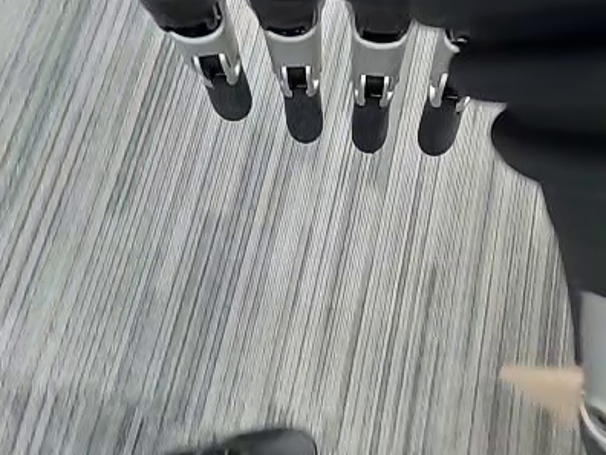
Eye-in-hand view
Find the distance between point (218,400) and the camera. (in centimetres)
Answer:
Depth: 57.2 centimetres.
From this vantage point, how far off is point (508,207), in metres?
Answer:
About 0.760 metres.
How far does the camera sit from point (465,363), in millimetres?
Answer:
674 millimetres from the camera.
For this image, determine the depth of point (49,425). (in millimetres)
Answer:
Looks like 522 millimetres.
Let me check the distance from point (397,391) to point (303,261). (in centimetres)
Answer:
Straight line: 22.3 centimetres.
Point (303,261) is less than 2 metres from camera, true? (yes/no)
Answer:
Yes
